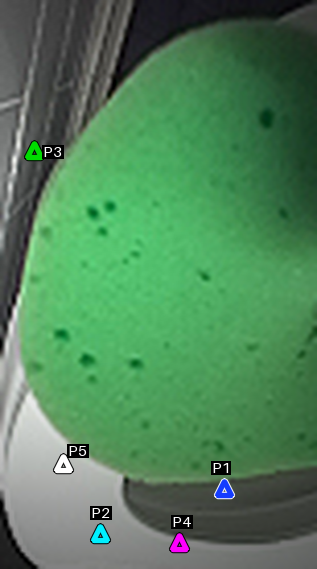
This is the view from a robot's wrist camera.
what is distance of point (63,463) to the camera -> 23.9 centimetres
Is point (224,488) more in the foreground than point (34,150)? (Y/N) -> N
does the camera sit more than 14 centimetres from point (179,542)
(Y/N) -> Y
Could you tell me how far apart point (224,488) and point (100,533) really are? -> 16.7 centimetres
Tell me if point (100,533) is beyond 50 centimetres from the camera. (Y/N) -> N
